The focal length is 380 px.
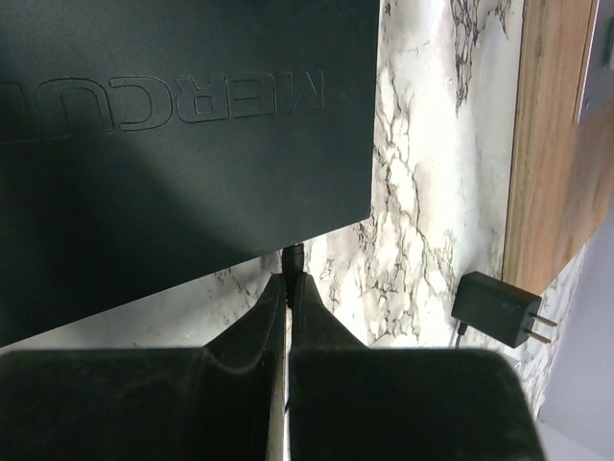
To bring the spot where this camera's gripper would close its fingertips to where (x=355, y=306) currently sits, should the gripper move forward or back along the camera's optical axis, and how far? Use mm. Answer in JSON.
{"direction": "forward", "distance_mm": 56}

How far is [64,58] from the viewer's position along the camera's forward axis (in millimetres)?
74

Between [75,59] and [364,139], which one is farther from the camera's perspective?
[364,139]

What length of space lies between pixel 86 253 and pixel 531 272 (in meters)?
0.348

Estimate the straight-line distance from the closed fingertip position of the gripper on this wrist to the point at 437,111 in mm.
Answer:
122

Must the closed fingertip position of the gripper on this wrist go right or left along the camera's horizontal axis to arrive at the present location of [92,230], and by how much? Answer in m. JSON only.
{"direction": "left", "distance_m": 0.044}

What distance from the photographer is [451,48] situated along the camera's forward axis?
189 millimetres

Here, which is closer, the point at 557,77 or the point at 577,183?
the point at 557,77

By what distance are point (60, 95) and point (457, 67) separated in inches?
7.33

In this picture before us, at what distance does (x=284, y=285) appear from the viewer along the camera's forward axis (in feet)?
0.423

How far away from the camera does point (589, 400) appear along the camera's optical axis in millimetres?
574

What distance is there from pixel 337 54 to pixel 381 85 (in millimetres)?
59

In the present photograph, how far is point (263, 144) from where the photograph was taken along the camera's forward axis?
10.7cm

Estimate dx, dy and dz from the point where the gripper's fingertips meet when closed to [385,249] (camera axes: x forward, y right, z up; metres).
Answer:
(0.057, 0.047, 0.011)

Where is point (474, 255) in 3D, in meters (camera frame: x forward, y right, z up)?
(0.278, 0.122, -0.017)

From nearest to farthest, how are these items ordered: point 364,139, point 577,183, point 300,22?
point 300,22 → point 364,139 → point 577,183

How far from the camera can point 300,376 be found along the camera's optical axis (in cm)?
3.3

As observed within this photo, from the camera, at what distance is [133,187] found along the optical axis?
0.089 meters

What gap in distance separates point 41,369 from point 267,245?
87 mm

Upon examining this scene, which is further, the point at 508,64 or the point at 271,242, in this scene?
the point at 508,64

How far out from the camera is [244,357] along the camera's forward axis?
7.1cm

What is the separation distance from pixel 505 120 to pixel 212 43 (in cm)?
22.0

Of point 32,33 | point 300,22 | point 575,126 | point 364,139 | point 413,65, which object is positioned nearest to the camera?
point 32,33

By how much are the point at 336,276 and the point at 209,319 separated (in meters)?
0.067

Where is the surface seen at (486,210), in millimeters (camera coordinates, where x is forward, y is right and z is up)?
(270, 127, 16)

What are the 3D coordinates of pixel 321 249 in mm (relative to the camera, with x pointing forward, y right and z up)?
(175, 6, -8)

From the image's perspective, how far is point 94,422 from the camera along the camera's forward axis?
30 mm
